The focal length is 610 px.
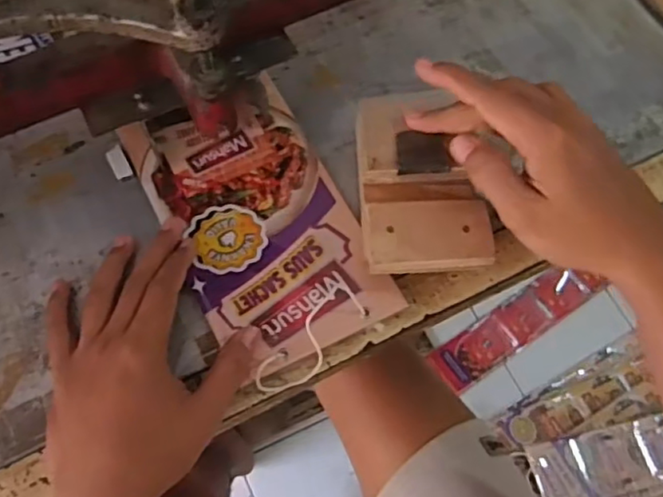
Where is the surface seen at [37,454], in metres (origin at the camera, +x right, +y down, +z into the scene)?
(-0.185, 0.129, 0.364)

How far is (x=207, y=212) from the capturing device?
43.5 centimetres

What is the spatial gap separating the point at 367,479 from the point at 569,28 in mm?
458

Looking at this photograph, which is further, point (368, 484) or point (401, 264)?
point (368, 484)

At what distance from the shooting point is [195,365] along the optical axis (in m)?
0.39

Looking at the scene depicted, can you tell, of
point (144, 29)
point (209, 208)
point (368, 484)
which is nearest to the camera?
point (144, 29)

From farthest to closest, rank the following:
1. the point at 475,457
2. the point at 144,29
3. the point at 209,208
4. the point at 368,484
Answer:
the point at 368,484 > the point at 475,457 > the point at 209,208 > the point at 144,29

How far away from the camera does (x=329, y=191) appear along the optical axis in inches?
17.66

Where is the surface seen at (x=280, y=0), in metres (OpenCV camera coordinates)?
(-0.035, -0.163, 0.415)

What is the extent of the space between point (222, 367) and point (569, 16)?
410mm

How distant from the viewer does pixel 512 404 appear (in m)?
1.30

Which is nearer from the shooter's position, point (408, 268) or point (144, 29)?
point (144, 29)

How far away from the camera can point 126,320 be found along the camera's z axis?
1.184 ft

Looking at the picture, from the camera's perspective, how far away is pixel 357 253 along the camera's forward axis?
1.397ft

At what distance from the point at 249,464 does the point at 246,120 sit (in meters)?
0.92

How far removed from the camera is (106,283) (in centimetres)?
39.4

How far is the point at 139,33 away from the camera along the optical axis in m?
0.34

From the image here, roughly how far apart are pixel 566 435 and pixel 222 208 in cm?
106.3

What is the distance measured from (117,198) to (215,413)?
0.18 m

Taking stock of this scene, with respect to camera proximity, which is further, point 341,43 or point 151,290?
point 341,43

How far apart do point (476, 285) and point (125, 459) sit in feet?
0.84

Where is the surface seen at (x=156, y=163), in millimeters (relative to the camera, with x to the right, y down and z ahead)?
(-130, -62, 450)

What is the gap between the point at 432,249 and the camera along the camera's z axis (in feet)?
1.29
